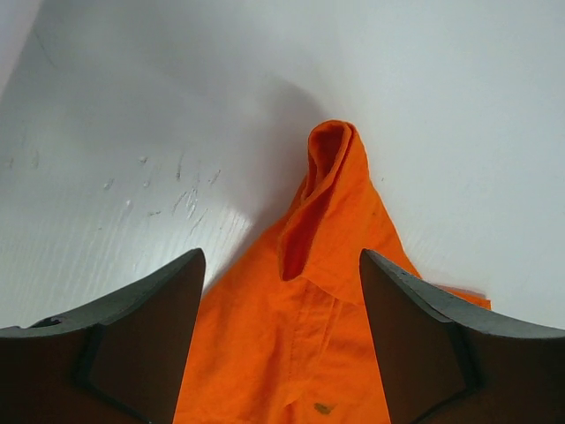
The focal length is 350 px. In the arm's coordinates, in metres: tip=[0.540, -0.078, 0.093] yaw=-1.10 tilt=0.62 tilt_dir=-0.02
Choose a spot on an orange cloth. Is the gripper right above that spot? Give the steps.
Orange cloth: pixel (283, 352)
Going straight down, the gripper lands at: (244, 206)
Offset right in the image ~ 0.022 m
Offset up in the image ~ -0.110 m
Image right, in the arm's axes = (cos(yaw), sin(yaw)) = (cos(-1.10), sin(-1.10)) = (0.454, -0.891)
Image up, in the arm's axes = (-sin(yaw), cos(yaw)) = (0.891, 0.454)
Move = offset right * image right + offset up * image up = 0.022 * (0.454, -0.891) + (-0.110) * (0.891, 0.454) = (-0.088, -0.070) m
New position = tip + move = (0.540, -0.078) + (-0.088, -0.070) = (0.452, -0.148) m
Distance to move = sqrt((-0.088)**2 + (-0.070)**2) = 0.112 m
Lined up (within 0.02 m)? 0.112 >= 0.02, so no
